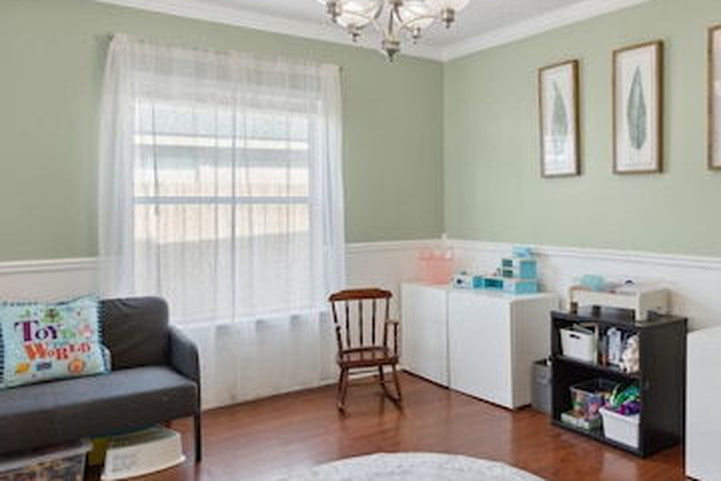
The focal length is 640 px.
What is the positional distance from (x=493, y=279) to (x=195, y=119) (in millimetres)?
2246

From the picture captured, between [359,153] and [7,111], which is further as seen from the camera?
[359,153]

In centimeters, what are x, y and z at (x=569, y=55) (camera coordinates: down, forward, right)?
(-124, 407, 141)

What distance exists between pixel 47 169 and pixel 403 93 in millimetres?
2511

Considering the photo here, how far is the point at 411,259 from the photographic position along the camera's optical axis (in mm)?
5223

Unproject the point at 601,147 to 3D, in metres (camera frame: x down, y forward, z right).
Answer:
(-0.60, 3.88, 1.55)

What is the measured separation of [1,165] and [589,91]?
3.47 meters

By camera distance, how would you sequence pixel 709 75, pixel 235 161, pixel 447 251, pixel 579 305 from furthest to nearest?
pixel 447 251, pixel 235 161, pixel 579 305, pixel 709 75

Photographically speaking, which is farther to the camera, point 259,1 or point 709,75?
point 259,1

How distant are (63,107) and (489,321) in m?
2.87

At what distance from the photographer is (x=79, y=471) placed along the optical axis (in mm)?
3383

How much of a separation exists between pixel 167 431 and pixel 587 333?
234cm

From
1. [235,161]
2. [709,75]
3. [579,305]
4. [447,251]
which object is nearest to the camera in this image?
[709,75]

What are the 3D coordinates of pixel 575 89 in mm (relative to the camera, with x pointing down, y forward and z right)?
(-1001, 4012, 1426)

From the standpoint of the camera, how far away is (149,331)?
3964 millimetres

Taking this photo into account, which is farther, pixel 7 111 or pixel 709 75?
pixel 7 111

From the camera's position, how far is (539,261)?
4.41 metres

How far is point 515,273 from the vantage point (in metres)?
4.33

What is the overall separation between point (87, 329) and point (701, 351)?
10.4 feet

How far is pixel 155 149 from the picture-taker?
415cm

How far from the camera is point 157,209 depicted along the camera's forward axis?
13.7ft

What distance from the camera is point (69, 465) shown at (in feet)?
11.0

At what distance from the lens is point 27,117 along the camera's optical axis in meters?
3.92
